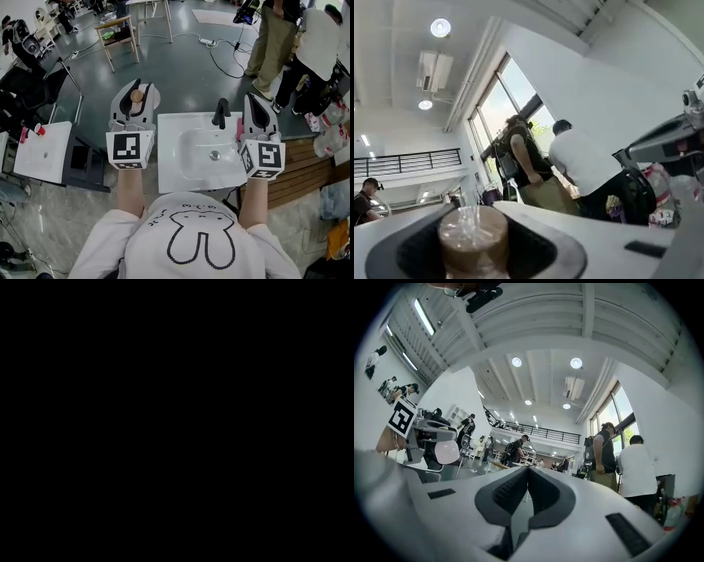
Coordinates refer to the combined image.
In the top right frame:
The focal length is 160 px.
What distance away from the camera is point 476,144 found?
5.883m

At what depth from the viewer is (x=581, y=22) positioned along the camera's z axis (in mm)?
2186

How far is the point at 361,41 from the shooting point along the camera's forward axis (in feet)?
7.375

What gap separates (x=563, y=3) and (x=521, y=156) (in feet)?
6.723

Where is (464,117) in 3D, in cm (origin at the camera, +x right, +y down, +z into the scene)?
(-261.7, -92.3, 599.0)

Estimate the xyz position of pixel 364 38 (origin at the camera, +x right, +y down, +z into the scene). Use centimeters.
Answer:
(-444.3, -301.7, 225.5)

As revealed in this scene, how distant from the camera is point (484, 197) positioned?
477.8cm

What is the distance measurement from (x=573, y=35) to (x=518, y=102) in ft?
8.265

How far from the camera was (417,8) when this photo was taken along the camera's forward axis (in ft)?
8.560

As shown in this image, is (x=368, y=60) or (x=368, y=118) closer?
(x=368, y=60)

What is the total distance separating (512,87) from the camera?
4.415m

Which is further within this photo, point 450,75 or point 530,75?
point 450,75

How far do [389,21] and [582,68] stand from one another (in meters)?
5.044

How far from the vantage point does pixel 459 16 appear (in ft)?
11.313

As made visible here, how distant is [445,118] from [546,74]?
5.462 m

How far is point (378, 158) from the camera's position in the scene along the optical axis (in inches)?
155.69

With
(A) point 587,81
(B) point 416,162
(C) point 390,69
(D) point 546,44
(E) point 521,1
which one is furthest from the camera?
(B) point 416,162

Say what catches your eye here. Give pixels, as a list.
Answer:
- cap (472, 240)
